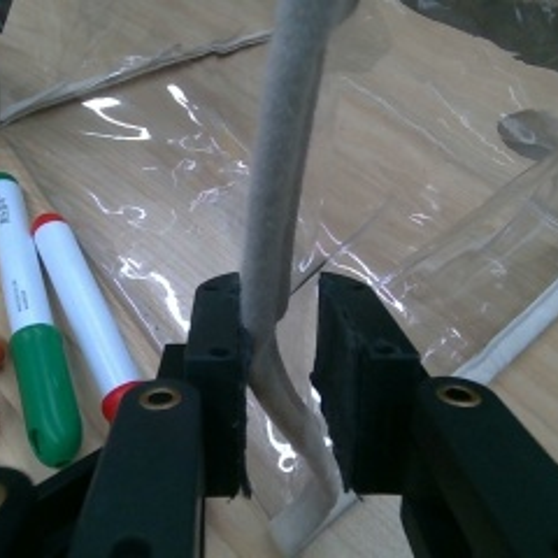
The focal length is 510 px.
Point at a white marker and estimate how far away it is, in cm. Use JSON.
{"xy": [73, 282], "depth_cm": 18.6}
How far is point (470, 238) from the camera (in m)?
0.23
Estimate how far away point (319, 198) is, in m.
0.24
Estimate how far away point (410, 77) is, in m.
0.32
